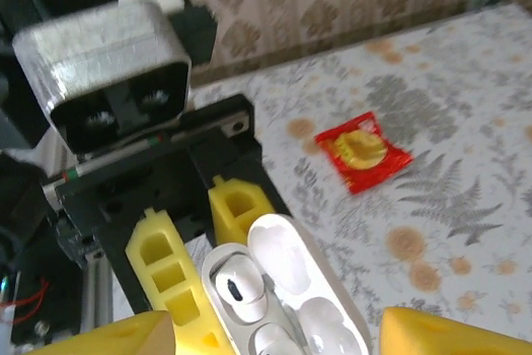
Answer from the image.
- Range to the red packet seen at (363, 152)?
Options: 97.2 cm | 69.0 cm | 34.7 cm | 49.0 cm
- 49.0 cm
- What lateral offset separates the red packet seen at (363, 152) from the gripper's fingertips?
Options: right 11.4 cm | left 11.4 cm
- right 11.4 cm
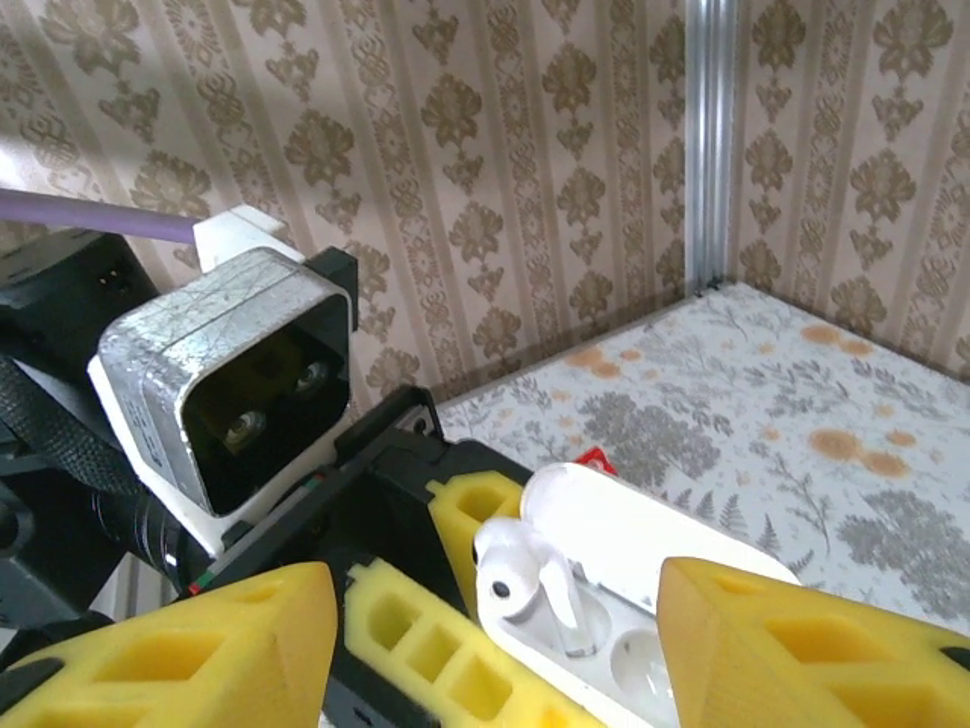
- Range to the socket seen at (596, 621)?
Options: 33.0 cm | 6.8 cm | 19.5 cm | 11.5 cm
- 11.5 cm
- What lateral offset separates the socket seen at (596, 621) from the gripper's fingertips?
- right 2.0 cm
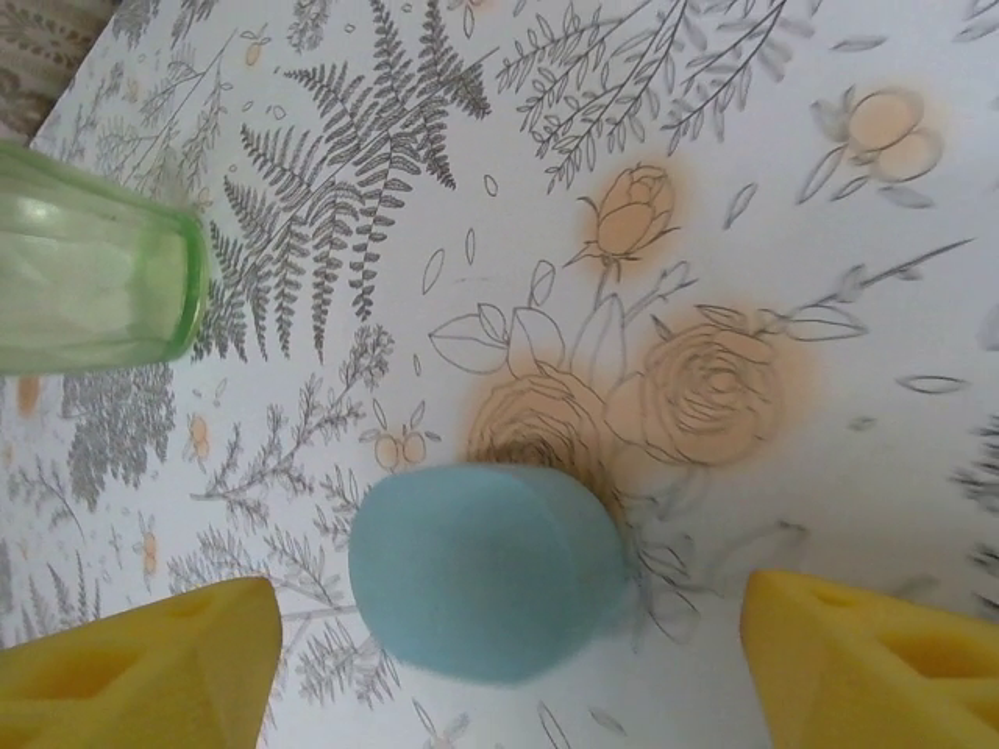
- Range to the pale blue disc?
Options: 5.5 cm | 46.0 cm | 22.6 cm | 11.1 cm
- 11.1 cm
- What lateral offset separates the pale blue disc from the gripper's fingertips?
- left 0.5 cm
